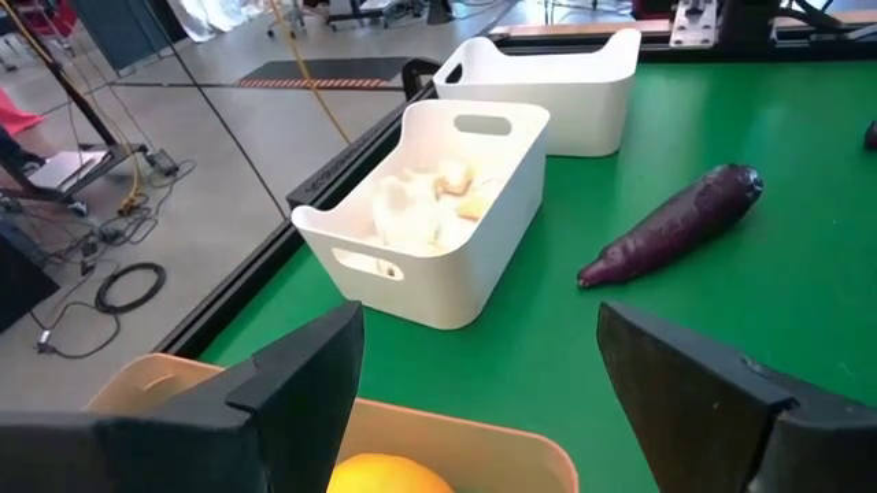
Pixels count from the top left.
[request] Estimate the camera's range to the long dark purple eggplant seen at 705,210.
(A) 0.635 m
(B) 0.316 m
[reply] (B) 0.316 m
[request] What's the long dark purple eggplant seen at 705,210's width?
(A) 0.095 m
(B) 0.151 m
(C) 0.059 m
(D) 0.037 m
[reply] (D) 0.037 m
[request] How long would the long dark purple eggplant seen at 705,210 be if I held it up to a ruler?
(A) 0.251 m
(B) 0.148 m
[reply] (B) 0.148 m
